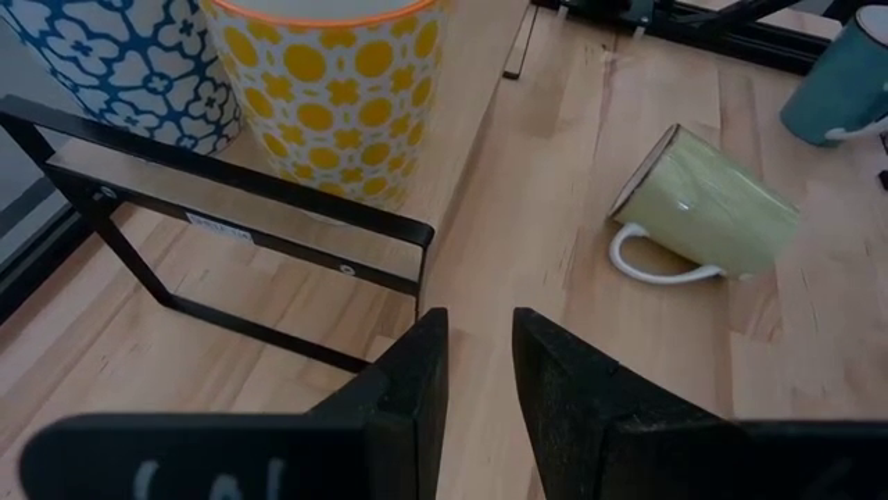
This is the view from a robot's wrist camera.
gripper has to go left to reach the handle at column 633, row 229? Reply YES or NO.
NO
I need to center on the blue-patterned mug at column 125, row 50. Shift left or right?
Left
Give the depth of the blue-patterned mug at column 125, row 50 relative to the camera. Answer in mm. A rough figure will do. Say it as you would aloud.
One hundred sixty-seven millimetres
